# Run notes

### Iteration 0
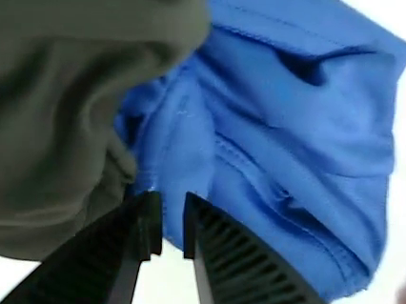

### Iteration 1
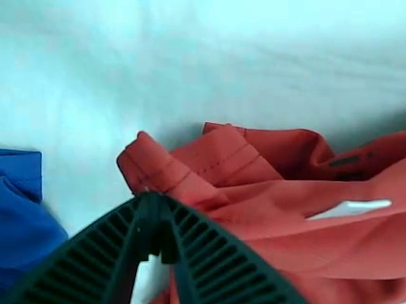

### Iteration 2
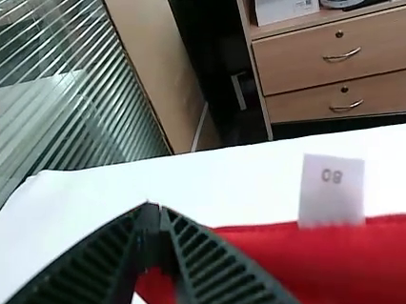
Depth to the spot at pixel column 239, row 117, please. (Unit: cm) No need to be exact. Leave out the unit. 216
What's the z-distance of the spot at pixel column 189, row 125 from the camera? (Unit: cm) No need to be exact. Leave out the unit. 169
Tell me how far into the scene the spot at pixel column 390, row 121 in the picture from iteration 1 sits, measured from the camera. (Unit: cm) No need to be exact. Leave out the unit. 20
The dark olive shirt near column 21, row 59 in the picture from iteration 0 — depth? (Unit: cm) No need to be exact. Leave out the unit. 11
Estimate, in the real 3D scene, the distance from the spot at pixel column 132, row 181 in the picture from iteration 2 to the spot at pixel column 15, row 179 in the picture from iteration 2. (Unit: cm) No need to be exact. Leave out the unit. 27
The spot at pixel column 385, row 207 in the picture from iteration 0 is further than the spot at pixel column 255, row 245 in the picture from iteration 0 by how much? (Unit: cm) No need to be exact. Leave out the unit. 5
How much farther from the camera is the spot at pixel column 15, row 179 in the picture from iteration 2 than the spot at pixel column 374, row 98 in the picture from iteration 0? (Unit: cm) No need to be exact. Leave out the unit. 66
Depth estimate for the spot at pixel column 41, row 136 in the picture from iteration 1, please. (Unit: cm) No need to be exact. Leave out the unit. 19
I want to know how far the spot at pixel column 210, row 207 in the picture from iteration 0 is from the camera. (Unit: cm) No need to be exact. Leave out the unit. 12
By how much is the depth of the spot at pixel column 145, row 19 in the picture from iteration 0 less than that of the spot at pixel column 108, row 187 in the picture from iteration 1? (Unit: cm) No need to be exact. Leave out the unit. 10
